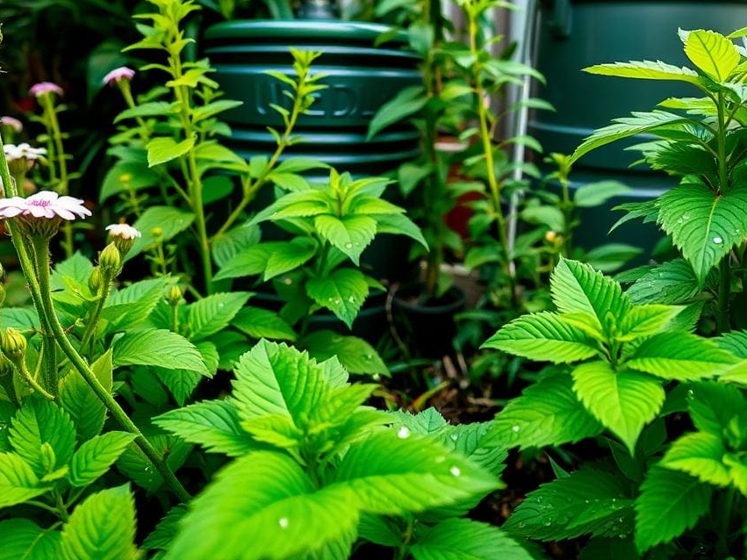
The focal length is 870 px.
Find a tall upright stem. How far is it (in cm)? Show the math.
Position in the image: (723, 189)
Opposite edges: (721, 92), (723, 331)
Size in pixels = √((723 - 721)² + (331 - 92)²) = 239 px
Actual size ≈ 25.8 cm
Distance = focal length · actual size / size in pixels = 870 · 25.8 / 239 = 93.9 cm
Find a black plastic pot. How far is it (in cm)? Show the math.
Position in the image: (427, 319)
Opposite edges: (395, 294), (453, 337)
Size in pixels = √((453 - 395)² + (337 - 294)²) = 72 px
Actual size ≈ 13.6 cm
Distance = focal length · actual size / size in pixels = 870 · 13.6 / 72 = 164.3 cm
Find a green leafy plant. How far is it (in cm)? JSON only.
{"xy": [190, 140], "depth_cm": 119.1}
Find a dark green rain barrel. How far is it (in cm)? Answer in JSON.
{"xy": [630, 25], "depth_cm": 157.2}
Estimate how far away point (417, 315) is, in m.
1.62
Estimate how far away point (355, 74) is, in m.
1.54
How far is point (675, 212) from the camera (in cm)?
90.1
